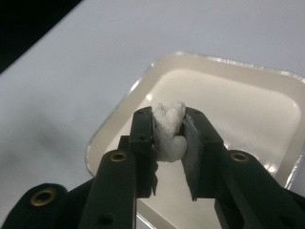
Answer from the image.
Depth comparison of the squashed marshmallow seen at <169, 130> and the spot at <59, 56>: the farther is the spot at <59, 56>.
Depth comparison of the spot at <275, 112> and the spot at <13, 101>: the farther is the spot at <13, 101>.
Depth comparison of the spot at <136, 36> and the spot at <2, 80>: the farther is the spot at <2, 80>.
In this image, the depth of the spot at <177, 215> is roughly 0.15 m.
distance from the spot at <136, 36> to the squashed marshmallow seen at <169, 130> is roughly 0.24 m
